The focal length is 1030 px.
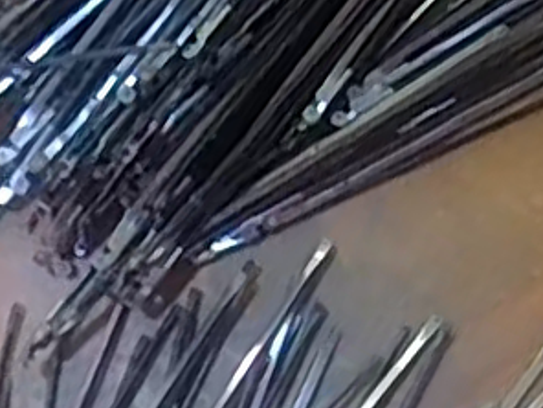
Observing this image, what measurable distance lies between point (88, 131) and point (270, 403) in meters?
0.122

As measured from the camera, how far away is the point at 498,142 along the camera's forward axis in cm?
40.7

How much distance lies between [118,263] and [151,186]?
3.2cm

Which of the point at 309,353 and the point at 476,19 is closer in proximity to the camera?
the point at 309,353

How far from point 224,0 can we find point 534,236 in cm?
15.3

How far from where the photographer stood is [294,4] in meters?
0.434

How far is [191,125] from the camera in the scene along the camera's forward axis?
0.405 m

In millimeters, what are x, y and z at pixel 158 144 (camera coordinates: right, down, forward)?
(-43, -23, 402)

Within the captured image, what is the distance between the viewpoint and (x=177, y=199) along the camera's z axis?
39.6 centimetres

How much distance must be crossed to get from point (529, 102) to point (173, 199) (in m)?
0.147

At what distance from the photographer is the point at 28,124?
40.4 cm

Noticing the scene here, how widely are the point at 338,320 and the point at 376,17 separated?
0.432 feet

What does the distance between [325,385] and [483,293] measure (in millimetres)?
70

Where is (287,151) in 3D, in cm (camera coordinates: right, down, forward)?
(0.6, -2.0, 40.6)

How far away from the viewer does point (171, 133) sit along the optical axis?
0.404m

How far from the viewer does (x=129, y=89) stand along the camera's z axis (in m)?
0.395

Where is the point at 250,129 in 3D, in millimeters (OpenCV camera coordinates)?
(-8, -29, 411)

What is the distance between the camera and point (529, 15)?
0.422 metres

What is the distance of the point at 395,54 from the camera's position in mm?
422
